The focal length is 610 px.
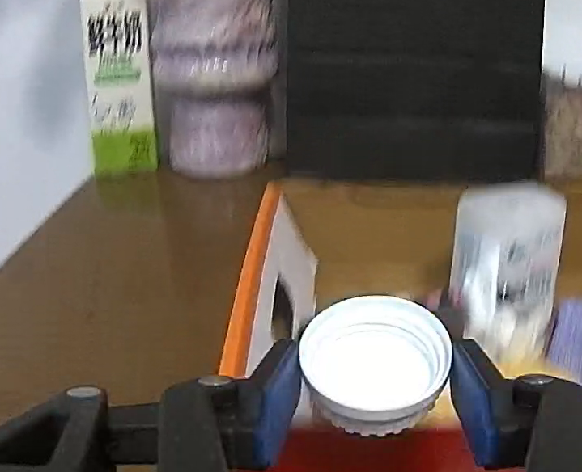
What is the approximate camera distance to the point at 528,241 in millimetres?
331

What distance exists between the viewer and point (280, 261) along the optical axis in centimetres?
35.4

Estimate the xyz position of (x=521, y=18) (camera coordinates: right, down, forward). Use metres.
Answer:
(0.224, -0.216, 0.539)

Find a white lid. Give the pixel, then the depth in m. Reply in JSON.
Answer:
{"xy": [375, 364], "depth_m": 0.142}

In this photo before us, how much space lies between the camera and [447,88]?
1.903 feet

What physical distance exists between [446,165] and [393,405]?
50.7 centimetres

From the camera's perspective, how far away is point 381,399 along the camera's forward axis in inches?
5.29

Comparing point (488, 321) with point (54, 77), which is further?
point (54, 77)

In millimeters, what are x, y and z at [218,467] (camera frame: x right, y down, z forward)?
(-10, 31, 77)

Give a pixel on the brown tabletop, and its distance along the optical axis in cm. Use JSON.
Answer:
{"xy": [125, 263], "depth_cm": 47.4}

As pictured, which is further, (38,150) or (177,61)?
(38,150)

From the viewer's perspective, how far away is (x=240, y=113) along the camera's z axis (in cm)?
62.6

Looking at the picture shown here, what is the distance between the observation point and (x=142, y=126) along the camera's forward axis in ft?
2.141

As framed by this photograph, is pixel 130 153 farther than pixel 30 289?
Yes

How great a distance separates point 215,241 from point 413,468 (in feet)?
1.077

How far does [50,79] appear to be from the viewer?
0.739 meters

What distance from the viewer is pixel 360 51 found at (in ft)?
1.898

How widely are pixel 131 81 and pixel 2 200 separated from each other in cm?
33.9

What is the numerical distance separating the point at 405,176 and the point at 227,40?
9.02 inches
